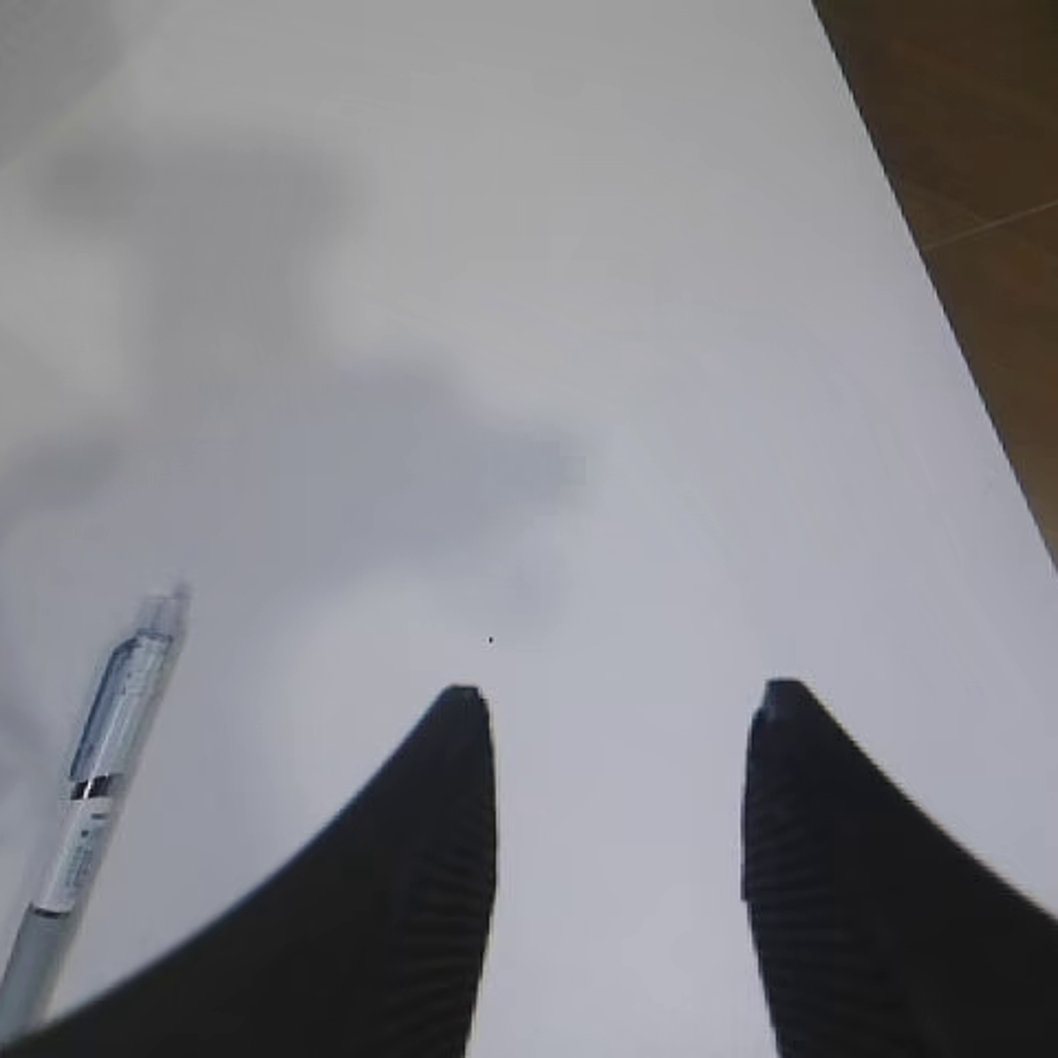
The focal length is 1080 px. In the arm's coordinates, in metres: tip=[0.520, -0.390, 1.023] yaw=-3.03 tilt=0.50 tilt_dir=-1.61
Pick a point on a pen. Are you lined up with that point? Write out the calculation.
Pen: at (139, 666)
Where the gripper would land: (545, 611)
Gap right in the picture ≈ -0.122 m
Gap up in the picture ≈ -0.014 m
Picture right, in the arm's axes = (cos(yaw), sin(yaw)) = (cos(-3.03), sin(-3.03)) = (-0.994, -0.111)
Picture up, in the arm's axes = (-sin(yaw), cos(yaw)) = (0.111, -0.994)
Move = gap right × picture right + gap up × picture up = -0.122 × (-0.994, -0.111) + (-0.014) × (0.111, -0.994) = (0.120, 0.027) m
Goal = tip + move = (0.520, -0.390) + (0.120, 0.027) = (0.640, -0.363) m
Distance to move = √(0.120² + 0.027²) = 0.123 m
Lined up (within 0.02 m)? 0.123 ≥ 0.02, so no
